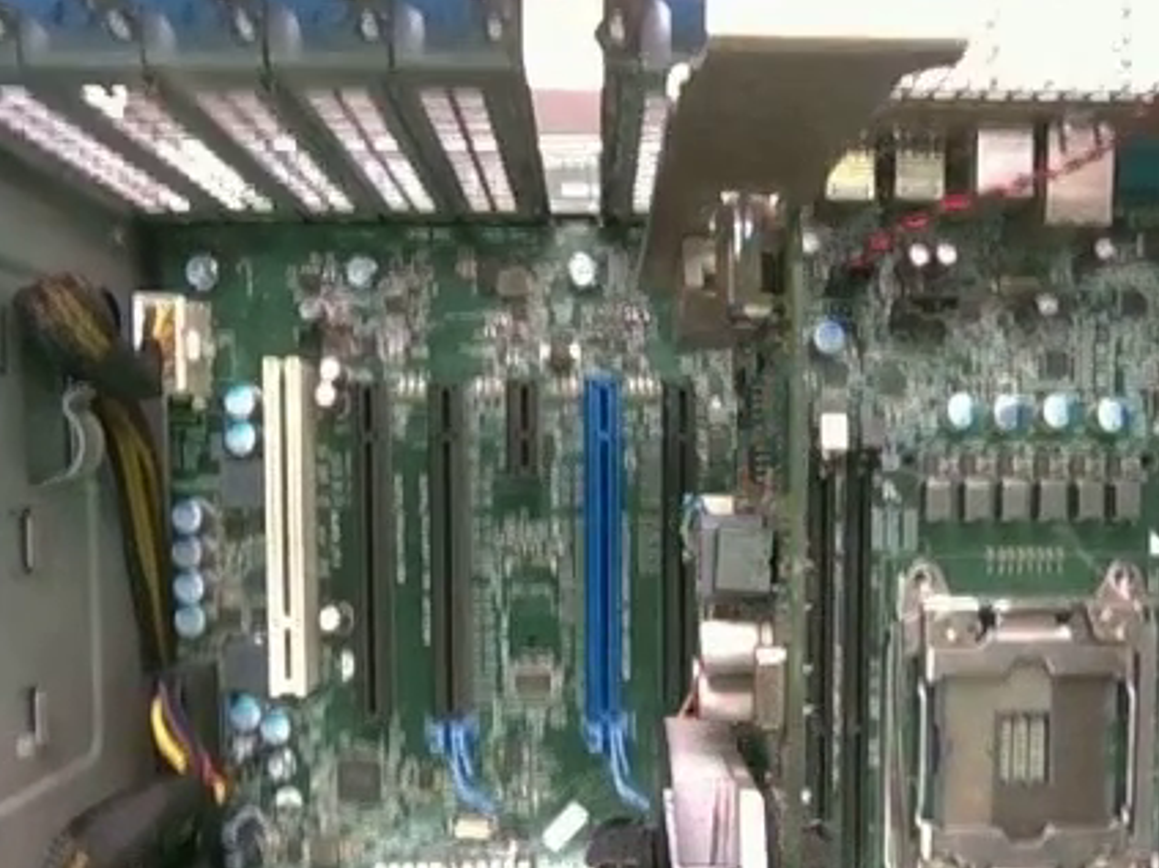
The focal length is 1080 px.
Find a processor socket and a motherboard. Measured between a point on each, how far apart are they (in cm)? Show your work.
Processor socket: at (1017, 699), depth: about 29.6 cm
Motherboard: at (464, 464), depth: about 28.8 cm
Gap in the image plane: about 16.4 cm
Depth gap = 29.6 - 28.8 = 0.8 cm
Total distance = sqrt(gap in the image plane^2 + depth gap^2) = sqrt(16.4^2 + 0.8^2) = 16.4 cm
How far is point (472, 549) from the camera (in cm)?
29.0
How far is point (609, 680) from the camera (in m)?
0.290
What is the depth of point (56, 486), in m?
0.243
